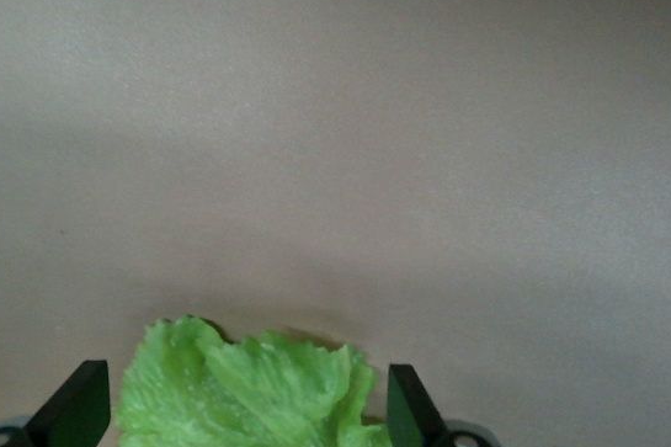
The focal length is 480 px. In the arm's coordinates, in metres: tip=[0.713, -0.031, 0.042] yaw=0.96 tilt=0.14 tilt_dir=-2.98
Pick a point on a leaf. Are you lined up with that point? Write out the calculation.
Leaf: at (254, 415)
Spot straight below the gripper: (261, 354)
Gap right in the picture ≈ -0.005 m
Gap up in the picture ≈ -0.029 m
Picture right, in the arm's axes = (cos(yaw), sin(yaw)) = (cos(0.96), sin(0.96)) = (0.574, 0.819)
Picture up, in the arm's axes = (-sin(yaw), cos(yaw)) = (-0.819, 0.574)
Move = gap right * picture right + gap up * picture up = -0.005 * (0.574, 0.819) + (-0.029) * (-0.819, 0.574) = (0.021, -0.021) m
New position = tip + move = (0.713, -0.031) + (0.021, -0.021) = (0.734, -0.052) m
Distance to move = sqrt(0.021^2 + (-0.021)^2) = 0.030 m
Lined up (within 0.02 m)? 0.030 >= 0.02, so no
